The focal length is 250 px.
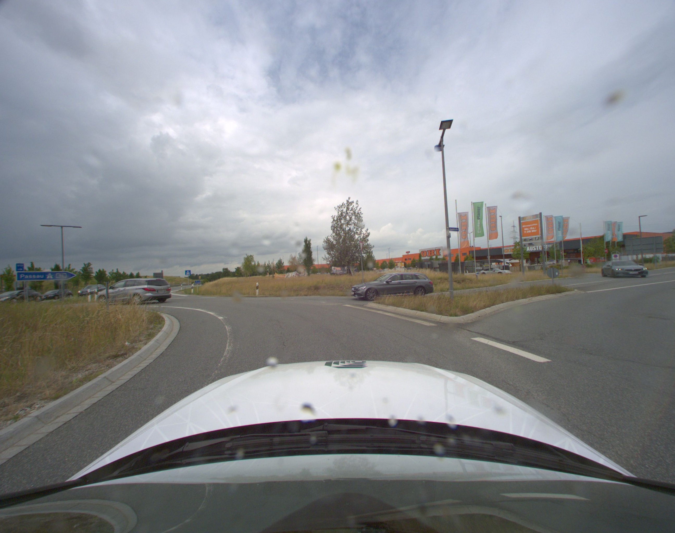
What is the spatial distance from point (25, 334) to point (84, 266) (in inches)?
3149

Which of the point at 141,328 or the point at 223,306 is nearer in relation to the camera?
the point at 141,328

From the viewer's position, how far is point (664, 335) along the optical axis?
5.32 m

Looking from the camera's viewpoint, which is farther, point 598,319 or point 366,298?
point 366,298

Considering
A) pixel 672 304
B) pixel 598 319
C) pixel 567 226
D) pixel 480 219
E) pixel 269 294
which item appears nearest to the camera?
pixel 598 319

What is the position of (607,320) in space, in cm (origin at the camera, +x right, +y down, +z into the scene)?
(726, 150, 691)

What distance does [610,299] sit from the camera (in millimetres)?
10610

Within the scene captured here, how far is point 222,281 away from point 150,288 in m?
26.3

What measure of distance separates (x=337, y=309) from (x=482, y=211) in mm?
29132

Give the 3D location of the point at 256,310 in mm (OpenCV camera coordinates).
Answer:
(-3566, 1889, 10557)

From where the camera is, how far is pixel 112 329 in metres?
5.62

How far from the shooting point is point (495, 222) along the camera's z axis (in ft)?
108

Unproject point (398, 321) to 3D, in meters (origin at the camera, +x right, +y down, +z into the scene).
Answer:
(1.61, 1.60, 7.24)

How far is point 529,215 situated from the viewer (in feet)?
97.5

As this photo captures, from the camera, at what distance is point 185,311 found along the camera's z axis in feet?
35.9

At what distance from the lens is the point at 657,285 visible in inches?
579

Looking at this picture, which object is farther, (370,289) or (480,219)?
(480,219)

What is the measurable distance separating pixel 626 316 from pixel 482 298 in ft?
12.2

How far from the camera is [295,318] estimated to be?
8160mm

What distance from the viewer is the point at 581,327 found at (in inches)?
245

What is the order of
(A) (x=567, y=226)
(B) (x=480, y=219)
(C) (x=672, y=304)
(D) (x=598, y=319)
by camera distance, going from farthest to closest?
1. (A) (x=567, y=226)
2. (B) (x=480, y=219)
3. (C) (x=672, y=304)
4. (D) (x=598, y=319)

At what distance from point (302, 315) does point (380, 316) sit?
267 cm

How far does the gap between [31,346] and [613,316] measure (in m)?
14.5
